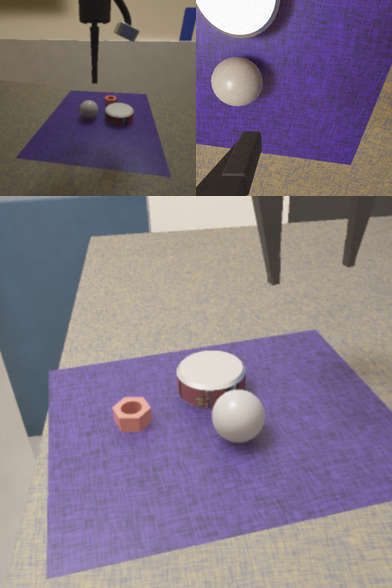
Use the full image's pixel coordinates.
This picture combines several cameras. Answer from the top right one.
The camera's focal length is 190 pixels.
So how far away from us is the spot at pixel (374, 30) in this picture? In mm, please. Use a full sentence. In this image, the depth of the spot at pixel (374, 30) is roughly 222mm.
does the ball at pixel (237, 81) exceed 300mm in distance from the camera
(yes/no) No
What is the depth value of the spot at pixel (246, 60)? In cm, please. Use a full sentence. Relative to the camera, the spot at pixel (246, 60) sits at a depth of 21.3cm.
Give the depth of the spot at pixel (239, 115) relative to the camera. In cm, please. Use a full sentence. The spot at pixel (239, 115) lies at roughly 27.8cm from the camera.
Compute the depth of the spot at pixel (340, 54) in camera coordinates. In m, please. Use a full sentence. Along the camera's viewing axis, the spot at pixel (340, 54) is 0.236m out.
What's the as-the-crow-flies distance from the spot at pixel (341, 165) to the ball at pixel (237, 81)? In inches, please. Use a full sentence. Measured point to point, the spot at pixel (341, 165) and the ball at pixel (237, 81) are 8.8in apart.
